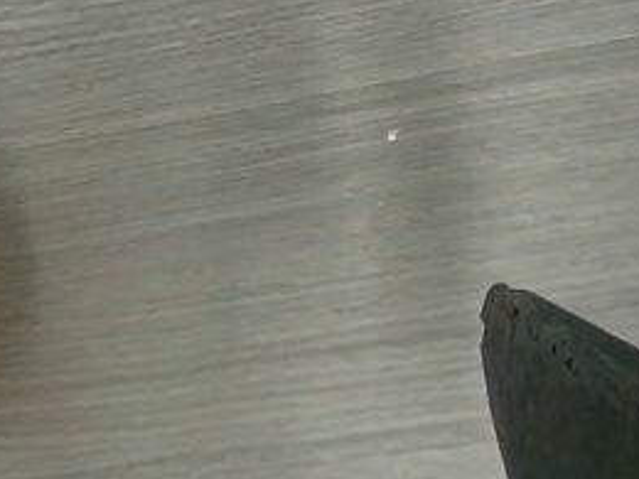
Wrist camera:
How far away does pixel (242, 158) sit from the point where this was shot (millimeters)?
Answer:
267 mm
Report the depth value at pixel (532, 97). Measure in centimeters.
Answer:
26.1 cm
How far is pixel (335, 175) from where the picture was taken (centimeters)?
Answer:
26.6 cm
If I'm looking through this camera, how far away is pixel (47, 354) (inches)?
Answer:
10.9 in
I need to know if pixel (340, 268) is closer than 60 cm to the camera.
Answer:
Yes
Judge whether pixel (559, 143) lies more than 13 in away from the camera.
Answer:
No
